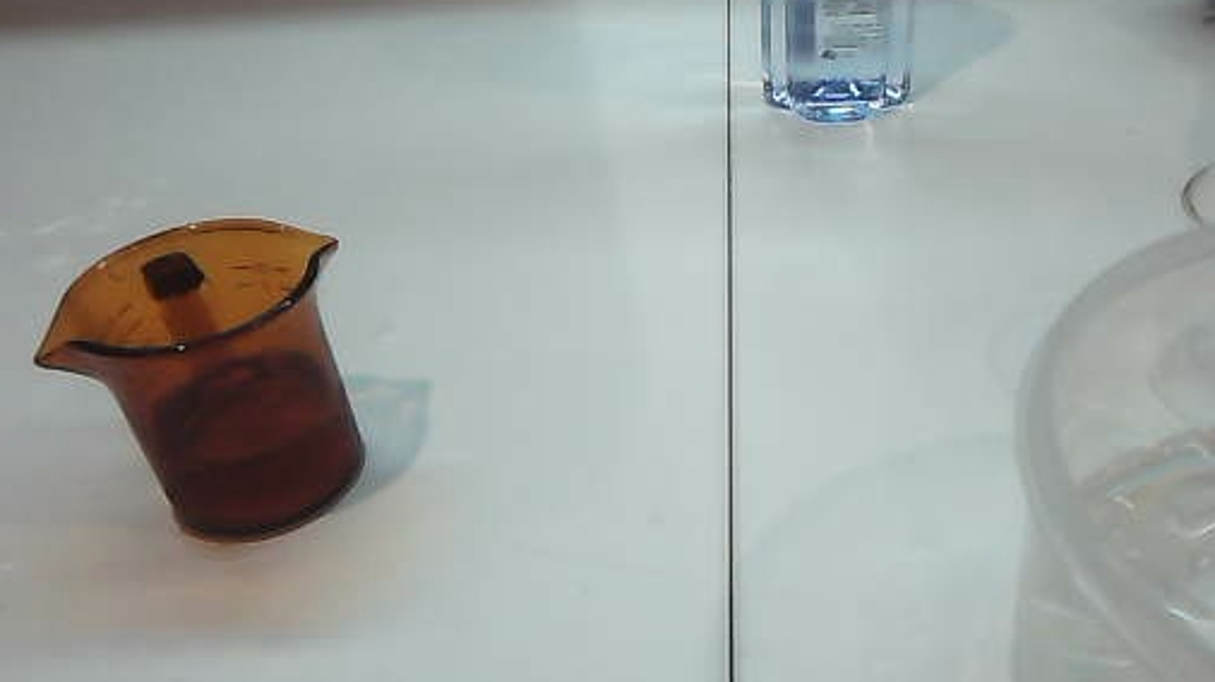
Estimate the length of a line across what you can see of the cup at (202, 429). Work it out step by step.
True size ≈ 8.0 cm
Edges: (176, 227), (217, 541)
Apparent size = √((217 - 176)² + (541 - 227)²) = 317 px
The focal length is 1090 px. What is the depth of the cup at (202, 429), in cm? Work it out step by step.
Distance from the camera = focal length · true size / apparent size = 1090 · 8.0 / 317 = 27.5 cm
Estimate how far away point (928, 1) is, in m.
0.537
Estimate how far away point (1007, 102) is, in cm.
44.7
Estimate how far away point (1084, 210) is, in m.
0.378
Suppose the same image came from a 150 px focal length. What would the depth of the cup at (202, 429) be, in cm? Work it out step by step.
Distance from the camera = focal length · true size / apparent size = 150 · 8.0 / 317 = 3.8 cm
